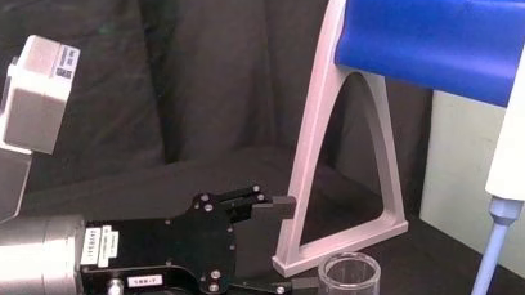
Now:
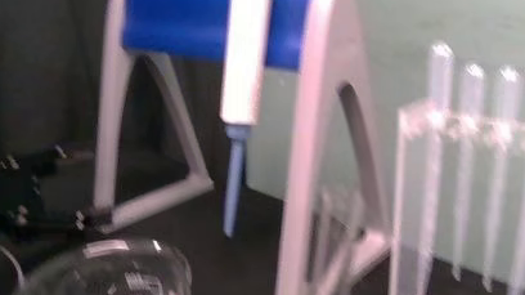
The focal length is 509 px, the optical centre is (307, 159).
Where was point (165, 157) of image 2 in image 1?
[344, 177]
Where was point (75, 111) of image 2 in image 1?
[256, 114]
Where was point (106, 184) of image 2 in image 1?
[295, 223]
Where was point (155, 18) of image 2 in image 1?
[384, 32]
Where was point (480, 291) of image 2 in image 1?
out of view
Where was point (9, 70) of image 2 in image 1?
[199, 68]
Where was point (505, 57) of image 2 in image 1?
out of view
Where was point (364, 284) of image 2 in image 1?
out of view
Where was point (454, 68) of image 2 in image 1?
out of view
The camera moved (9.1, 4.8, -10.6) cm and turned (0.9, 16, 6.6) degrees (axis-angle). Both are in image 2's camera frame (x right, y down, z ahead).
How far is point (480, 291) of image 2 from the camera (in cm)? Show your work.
Match in image 1: out of view, so can't triangulate
Depth ≈ 46.2 cm
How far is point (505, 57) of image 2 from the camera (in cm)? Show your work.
Match in image 1: out of view, so can't triangulate
Depth ≈ 71.5 cm
